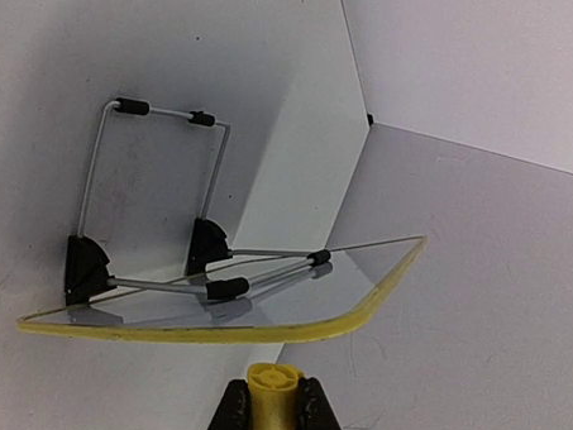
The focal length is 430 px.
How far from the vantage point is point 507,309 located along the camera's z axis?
75.7cm

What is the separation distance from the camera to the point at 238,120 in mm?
434

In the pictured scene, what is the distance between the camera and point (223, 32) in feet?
1.195

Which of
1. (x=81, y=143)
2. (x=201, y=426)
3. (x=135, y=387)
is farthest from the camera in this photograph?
(x=201, y=426)

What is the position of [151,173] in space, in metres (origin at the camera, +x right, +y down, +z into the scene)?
(-0.110, -0.032, 0.339)

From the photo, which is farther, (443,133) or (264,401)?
(443,133)

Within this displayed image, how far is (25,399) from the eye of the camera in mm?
270

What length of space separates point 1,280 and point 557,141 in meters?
0.899

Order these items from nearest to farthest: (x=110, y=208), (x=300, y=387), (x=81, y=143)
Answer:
(x=300, y=387) → (x=81, y=143) → (x=110, y=208)

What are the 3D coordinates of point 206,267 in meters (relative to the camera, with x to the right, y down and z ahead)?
(-0.082, 0.055, 0.439)

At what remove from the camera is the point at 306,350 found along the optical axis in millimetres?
827

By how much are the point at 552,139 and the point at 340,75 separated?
18.04 inches

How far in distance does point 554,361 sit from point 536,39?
23.01 inches

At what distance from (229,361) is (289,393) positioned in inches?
21.30

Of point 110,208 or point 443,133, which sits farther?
point 443,133

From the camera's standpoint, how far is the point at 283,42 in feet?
1.540

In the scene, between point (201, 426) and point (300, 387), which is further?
point (201, 426)

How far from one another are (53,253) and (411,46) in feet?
2.108

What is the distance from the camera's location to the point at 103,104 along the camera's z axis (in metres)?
0.269

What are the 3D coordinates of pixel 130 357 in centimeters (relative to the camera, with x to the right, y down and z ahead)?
(-14.8, 13.9, 38.3)

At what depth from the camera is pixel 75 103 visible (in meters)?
0.247

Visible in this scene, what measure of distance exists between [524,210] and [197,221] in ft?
2.331

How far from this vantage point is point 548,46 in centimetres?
53.9
